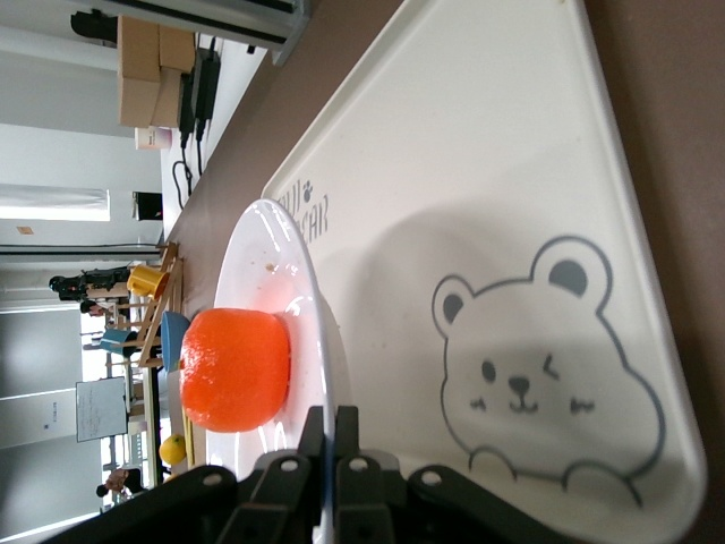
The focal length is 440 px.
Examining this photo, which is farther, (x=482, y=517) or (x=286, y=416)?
(x=286, y=416)

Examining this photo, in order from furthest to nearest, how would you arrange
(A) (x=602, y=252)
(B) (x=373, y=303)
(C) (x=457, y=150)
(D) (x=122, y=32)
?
(D) (x=122, y=32) → (B) (x=373, y=303) → (C) (x=457, y=150) → (A) (x=602, y=252)

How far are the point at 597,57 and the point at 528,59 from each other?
3.3cm

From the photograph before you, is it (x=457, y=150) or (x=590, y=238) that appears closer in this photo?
(x=590, y=238)

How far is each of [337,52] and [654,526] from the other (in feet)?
1.15

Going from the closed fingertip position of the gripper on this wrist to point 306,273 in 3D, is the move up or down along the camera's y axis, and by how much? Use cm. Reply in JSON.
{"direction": "up", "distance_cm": 6.0}

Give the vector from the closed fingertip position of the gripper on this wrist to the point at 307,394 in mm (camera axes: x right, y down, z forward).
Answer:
(-18, 0, 54)

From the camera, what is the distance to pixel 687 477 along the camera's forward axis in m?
0.14

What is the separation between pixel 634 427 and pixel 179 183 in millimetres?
1106

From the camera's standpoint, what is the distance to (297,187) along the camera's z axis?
0.41 meters

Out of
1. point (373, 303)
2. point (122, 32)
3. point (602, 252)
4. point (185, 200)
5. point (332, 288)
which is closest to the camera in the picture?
point (602, 252)

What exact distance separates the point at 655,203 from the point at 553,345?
0.218 ft

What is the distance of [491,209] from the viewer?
210mm

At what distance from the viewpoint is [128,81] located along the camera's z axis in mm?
854

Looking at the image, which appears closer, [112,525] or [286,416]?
[112,525]

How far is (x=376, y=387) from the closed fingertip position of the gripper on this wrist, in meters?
0.14

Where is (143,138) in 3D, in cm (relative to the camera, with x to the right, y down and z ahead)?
(-61.0, -37.0, 119.5)

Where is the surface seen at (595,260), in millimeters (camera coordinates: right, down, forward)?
(87, -5, 166)

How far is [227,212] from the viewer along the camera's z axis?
0.67 metres

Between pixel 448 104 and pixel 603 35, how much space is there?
0.09 metres

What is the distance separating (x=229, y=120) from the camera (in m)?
0.65

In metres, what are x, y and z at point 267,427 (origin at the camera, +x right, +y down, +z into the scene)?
(-0.058, 0.091, 0.258)

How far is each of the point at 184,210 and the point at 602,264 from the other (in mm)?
1018

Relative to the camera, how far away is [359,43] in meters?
0.32

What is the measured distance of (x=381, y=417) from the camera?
0.30 meters

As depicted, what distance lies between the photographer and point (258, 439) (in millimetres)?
271

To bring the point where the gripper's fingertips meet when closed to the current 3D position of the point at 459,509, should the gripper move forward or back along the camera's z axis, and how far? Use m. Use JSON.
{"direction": "back", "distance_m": 0.066}
